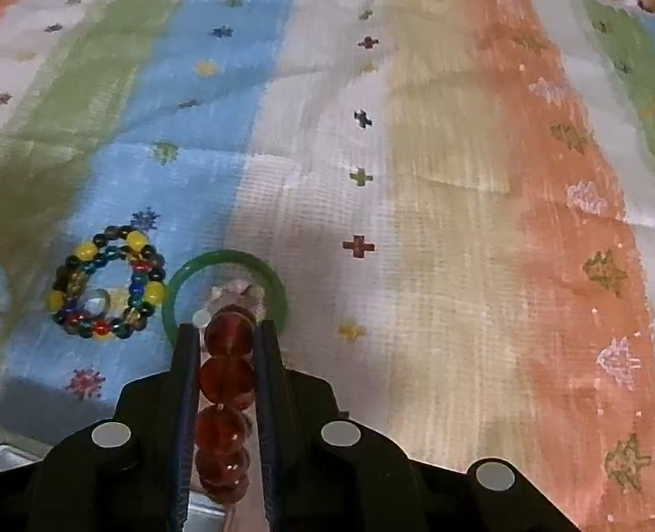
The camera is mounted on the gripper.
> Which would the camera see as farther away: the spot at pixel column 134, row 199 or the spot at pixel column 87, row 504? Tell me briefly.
The spot at pixel column 134, row 199 is farther.
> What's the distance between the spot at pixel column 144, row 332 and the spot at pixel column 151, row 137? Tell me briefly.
Straight line: 158 mm.
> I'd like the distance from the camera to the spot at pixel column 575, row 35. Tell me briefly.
Close to 509 mm.
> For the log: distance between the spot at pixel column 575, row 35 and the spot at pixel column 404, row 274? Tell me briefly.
Estimated: 431 mm.
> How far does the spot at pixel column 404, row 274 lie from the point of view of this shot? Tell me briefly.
Its depth is about 309 mm.
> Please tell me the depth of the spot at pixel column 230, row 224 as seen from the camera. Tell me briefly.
Depth: 318 mm.
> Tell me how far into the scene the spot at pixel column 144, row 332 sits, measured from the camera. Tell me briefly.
274 mm or so.
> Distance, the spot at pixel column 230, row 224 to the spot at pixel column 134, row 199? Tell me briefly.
Close to 72 mm.
